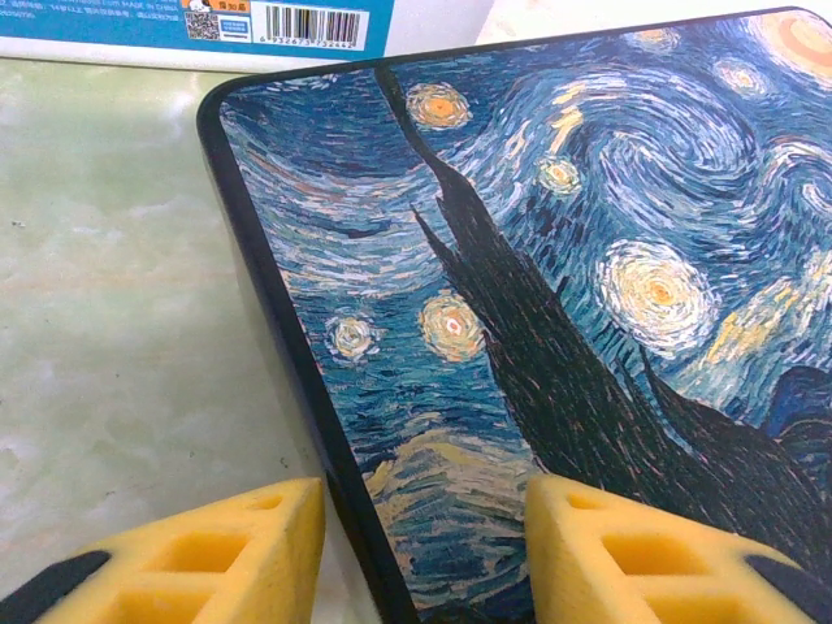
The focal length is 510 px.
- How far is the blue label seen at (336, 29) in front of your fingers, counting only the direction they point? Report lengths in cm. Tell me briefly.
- 18.0 centimeters in the pointing direction.
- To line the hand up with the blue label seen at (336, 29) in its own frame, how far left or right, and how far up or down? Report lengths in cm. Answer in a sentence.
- The gripper should go 3.9 centimeters to the left and 7.2 centimeters up.
